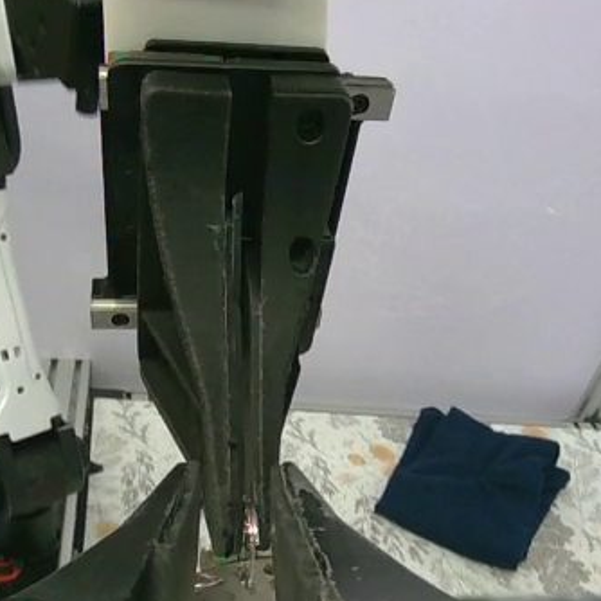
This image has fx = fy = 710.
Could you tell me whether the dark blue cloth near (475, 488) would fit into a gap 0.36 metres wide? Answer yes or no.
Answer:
yes
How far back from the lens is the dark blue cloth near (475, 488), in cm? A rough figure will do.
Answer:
It's roughly 77 centimetres from the lens.
